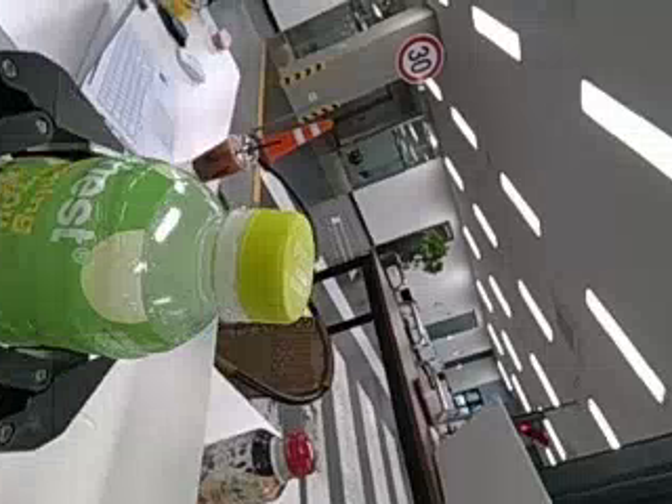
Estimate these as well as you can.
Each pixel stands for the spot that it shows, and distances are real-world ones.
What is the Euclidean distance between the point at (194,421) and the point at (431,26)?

7759 mm

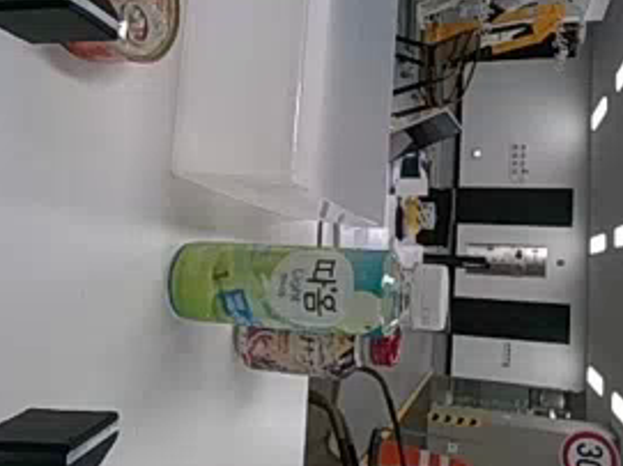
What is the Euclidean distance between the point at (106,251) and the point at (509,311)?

9548 mm

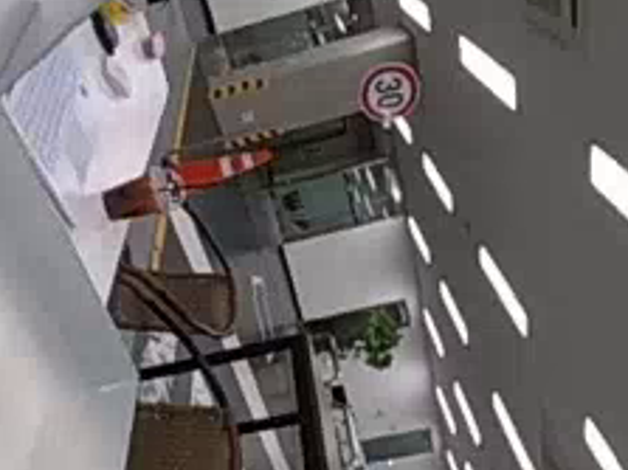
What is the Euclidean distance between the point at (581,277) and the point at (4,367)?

4712 mm

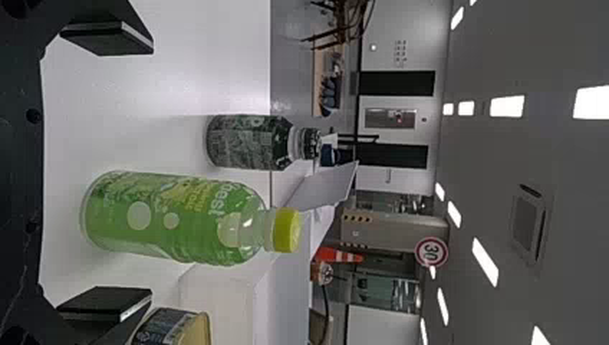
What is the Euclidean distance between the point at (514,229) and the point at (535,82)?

1816 mm

